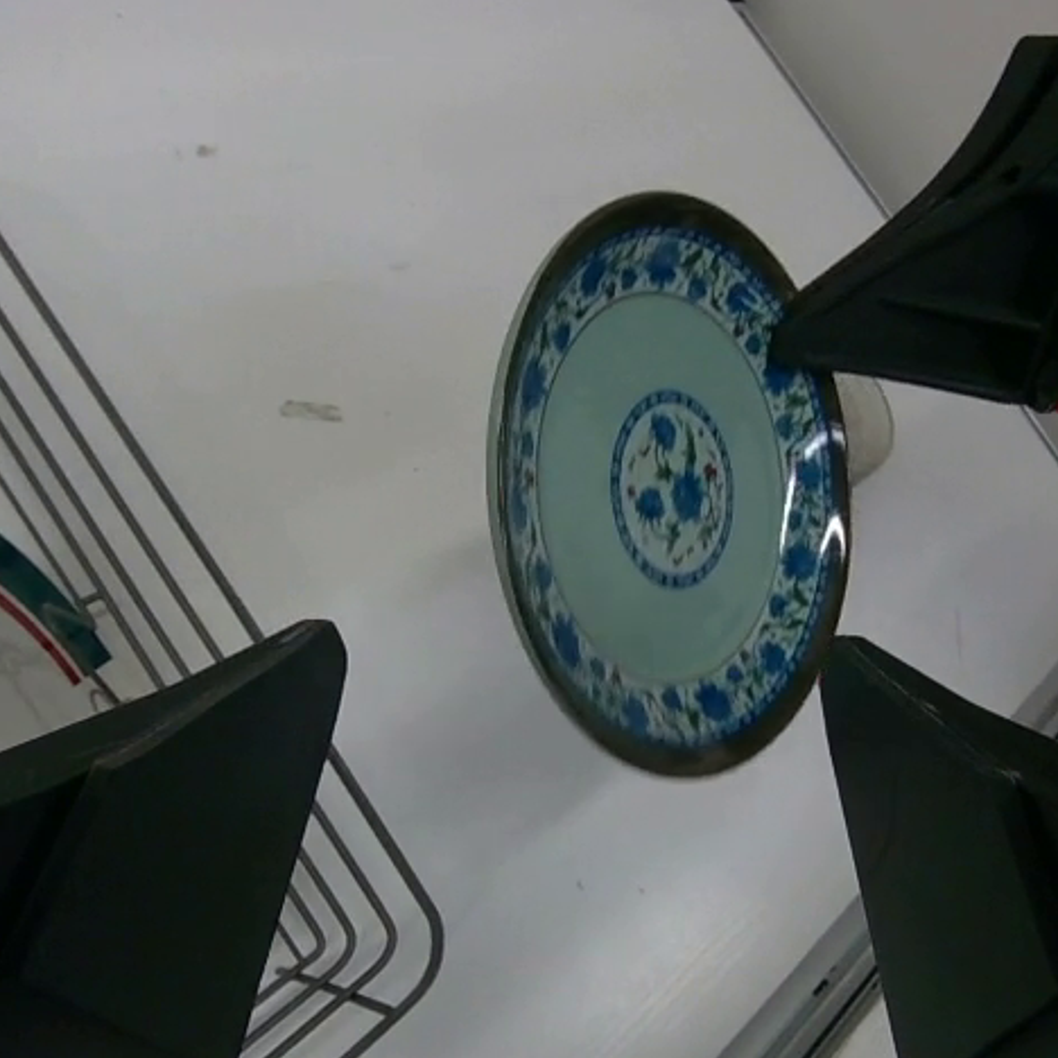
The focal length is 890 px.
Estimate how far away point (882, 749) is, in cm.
11.6
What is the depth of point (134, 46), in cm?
49.3
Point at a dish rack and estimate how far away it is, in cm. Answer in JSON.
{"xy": [73, 482], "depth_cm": 39.6}
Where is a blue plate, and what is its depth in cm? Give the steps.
Position in the image: (670, 484)
Endpoints: (649, 194), (686, 774)
Apparent size = sqrt((686 - 649)**2 + (774 - 194)**2) = 581 px
True size ~ 14.7 cm
Distance from the camera = focal length * true size / apparent size = 890 * 14.7 / 581 = 22.5 cm
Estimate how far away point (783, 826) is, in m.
0.501
